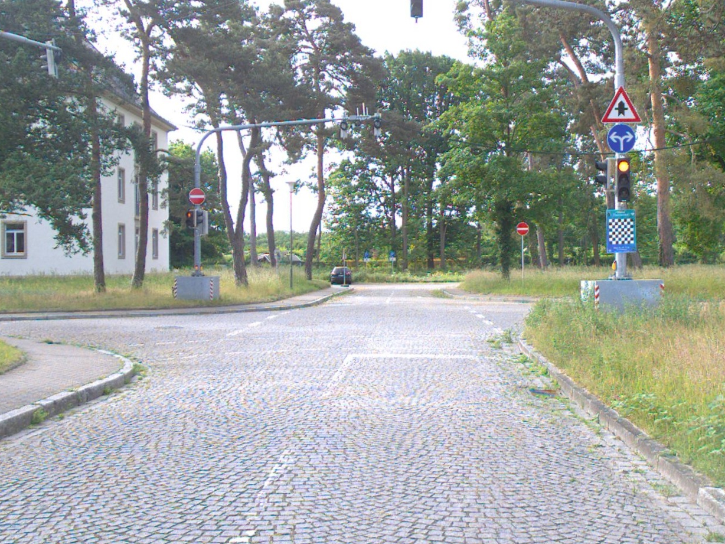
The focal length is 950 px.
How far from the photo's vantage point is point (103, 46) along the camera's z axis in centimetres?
3501

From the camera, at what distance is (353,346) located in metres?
18.0

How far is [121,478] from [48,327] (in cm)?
1978

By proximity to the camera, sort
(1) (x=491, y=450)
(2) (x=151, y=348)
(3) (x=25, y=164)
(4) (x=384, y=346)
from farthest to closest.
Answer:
(3) (x=25, y=164)
(2) (x=151, y=348)
(4) (x=384, y=346)
(1) (x=491, y=450)

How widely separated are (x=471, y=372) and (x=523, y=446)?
221 inches

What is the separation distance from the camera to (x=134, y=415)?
1055 centimetres

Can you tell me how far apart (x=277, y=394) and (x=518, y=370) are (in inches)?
172

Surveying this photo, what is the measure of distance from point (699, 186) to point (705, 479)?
119 ft

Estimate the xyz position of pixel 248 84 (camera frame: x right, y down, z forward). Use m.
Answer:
(-4.72, -7.51, 40.48)

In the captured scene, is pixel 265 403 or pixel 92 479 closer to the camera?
pixel 92 479

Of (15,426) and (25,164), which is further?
(25,164)

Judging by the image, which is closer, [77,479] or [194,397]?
[77,479]

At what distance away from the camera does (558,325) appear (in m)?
15.6

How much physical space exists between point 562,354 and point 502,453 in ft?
21.8

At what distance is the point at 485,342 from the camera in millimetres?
18957

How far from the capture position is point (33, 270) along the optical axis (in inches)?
2393

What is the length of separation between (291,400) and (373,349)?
21.9 feet

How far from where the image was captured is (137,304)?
3456 centimetres

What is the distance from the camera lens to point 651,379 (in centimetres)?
1028

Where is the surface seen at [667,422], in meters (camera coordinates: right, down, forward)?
(2.77, 1.30, 8.48)

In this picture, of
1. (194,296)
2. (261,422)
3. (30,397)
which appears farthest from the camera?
(194,296)

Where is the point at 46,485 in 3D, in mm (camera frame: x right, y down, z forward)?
(-2290, 1481, 7200)

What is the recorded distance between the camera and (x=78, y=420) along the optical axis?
10638mm
